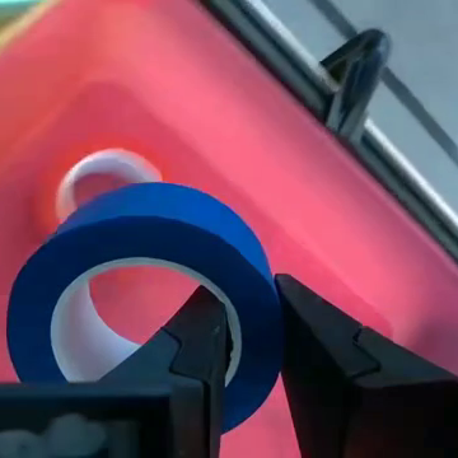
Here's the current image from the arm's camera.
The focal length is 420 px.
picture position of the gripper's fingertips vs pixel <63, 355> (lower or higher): Higher.
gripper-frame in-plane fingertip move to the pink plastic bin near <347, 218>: Right by 2.8 inches and down by 1.1 inches.
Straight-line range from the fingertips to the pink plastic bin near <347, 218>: 6.6 inches.
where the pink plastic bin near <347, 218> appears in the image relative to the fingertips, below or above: Above.
